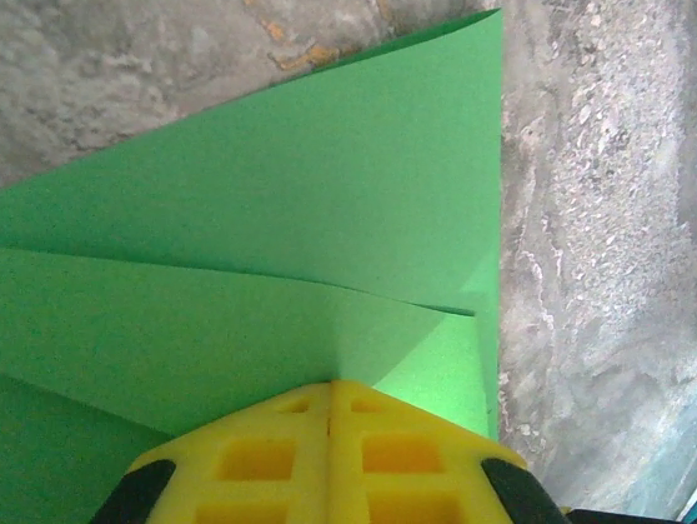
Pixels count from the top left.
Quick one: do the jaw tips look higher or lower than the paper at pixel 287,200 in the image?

lower

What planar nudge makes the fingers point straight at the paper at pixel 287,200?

0.5 centimetres left, 4.5 centimetres up

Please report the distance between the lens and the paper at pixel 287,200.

about 6.9 centimetres

